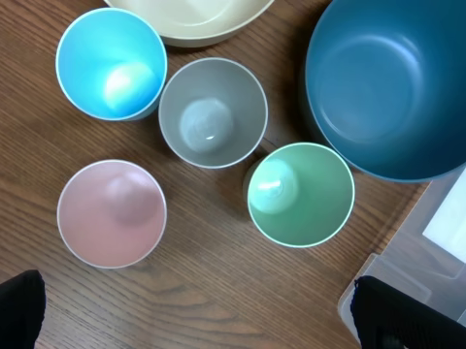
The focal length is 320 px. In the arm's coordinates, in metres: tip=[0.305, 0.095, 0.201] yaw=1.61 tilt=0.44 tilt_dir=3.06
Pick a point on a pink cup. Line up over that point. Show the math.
Pink cup: at (113, 212)
Going straight down, the gripper lands at: (189, 205)
Offset right in the picture ≈ -0.071 m
Offset up in the picture ≈ -0.005 m
Picture right, in the arm's axes = (cos(yaw), sin(yaw)) = (cos(1.61), sin(1.61)) = (-0.039, 0.999)
Picture up, in the arm's axes = (-sin(yaw), cos(yaw)) = (-0.999, -0.039)
Move = offset right * picture right + offset up * picture up = -0.071 * (-0.039, 0.999) + (-0.005) * (-0.999, -0.039) = (0.008, -0.071) m
Goal = tip + move = (0.305, 0.095) + (0.008, -0.071) = (0.313, 0.024) m
Length of the move = sqrt(0.008^2 + (-0.071)^2) = 0.071 m
Lined up to begin with (within 0.02 m)? 0.071 >= 0.02, so no
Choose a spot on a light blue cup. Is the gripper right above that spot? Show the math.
Light blue cup: at (110, 57)
Going straight down, the gripper lands at: (189, 205)
Offset right in the picture ≈ -0.071 m
Offset up in the picture ≈ 0.134 m
Picture right, in the arm's axes = (cos(yaw), sin(yaw)) = (cos(1.61), sin(1.61)) = (-0.039, 0.999)
Picture up, in the arm's axes = (-sin(yaw), cos(yaw)) = (-0.999, -0.039)
Move = offset right * picture right + offset up * picture up = -0.071 * (-0.039, 0.999) + 0.134 * (-0.999, -0.039) = (-0.131, -0.076) m
Goal = tip + move = (0.305, 0.095) + (-0.131, -0.076) = (0.174, 0.019) m
Length of the move = sqrt((-0.131)^2 + (-0.076)^2) = 0.151 m
Lined up (within 0.02 m)? 0.151 >= 0.02, so no
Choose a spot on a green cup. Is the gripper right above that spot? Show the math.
Green cup: at (298, 185)
Going straight down, the gripper lands at: (189, 205)
Offset right in the picture ≈ 0.105 m
Offset up in the picture ≈ 0.021 m
Picture right, in the arm's axes = (cos(yaw), sin(yaw)) = (cos(1.61), sin(1.61)) = (-0.039, 0.999)
Picture up, in the arm's axes = (-sin(yaw), cos(yaw)) = (-0.999, -0.039)
Move = offset right * picture right + offset up * picture up = 0.105 * (-0.039, 0.999) + 0.021 * (-0.999, -0.039) = (-0.025, 0.104) m
Goal = tip + move = (0.305, 0.095) + (-0.025, 0.104) = (0.280, 0.199) m
Length of the move = sqrt((-0.025)^2 + 0.104^2) = 0.107 m
Lined up (within 0.02 m)? 0.107 >= 0.02, so no
